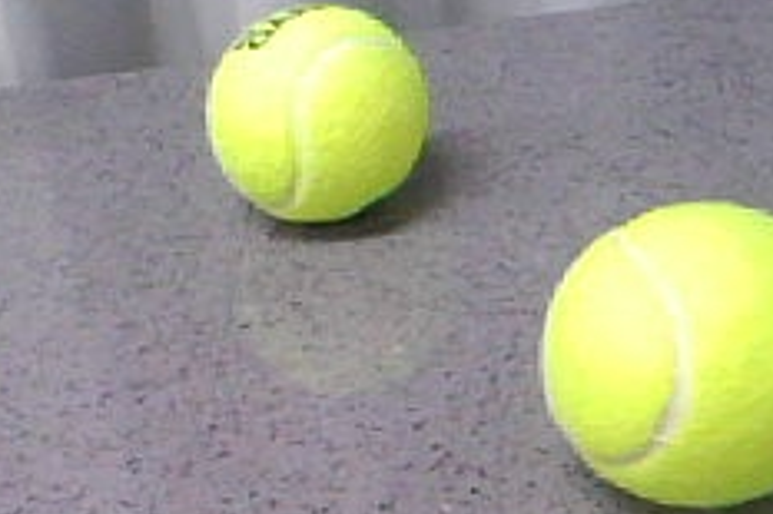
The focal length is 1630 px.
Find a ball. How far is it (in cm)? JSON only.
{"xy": [704, 356], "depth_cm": 33.3}
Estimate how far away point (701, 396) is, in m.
0.334
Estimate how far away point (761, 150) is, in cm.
50.2
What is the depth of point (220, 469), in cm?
41.6
